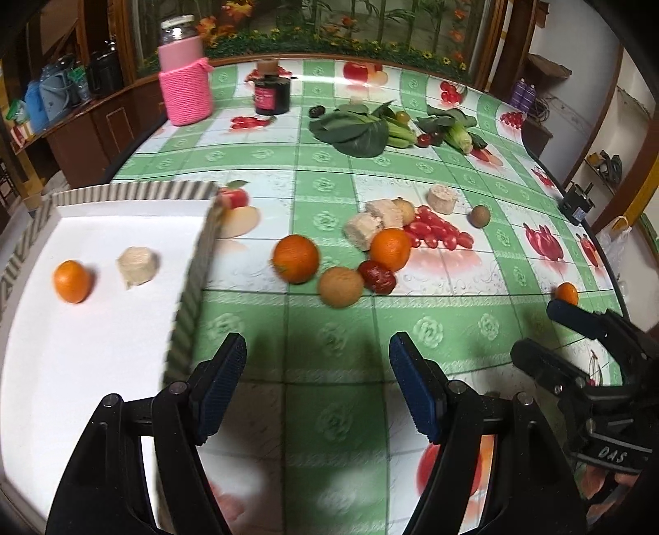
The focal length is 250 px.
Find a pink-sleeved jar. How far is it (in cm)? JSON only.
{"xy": [185, 94], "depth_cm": 27.0}
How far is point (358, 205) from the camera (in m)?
0.22
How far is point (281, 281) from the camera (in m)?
0.17
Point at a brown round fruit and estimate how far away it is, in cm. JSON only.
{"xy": [340, 287], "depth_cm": 15.0}
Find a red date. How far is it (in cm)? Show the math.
Location: (377, 275)
Edges: (358, 266), (393, 289)
Size in pixels = √((393 - 358)² + (289 - 266)²) = 42 px
Physical size ≈ 2.8 cm
Depth = focal length · physical size / size in pixels = 250 · 2.8 / 42 = 16.7 cm
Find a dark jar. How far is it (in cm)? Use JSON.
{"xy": [272, 94], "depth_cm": 30.2}
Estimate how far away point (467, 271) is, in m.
0.19
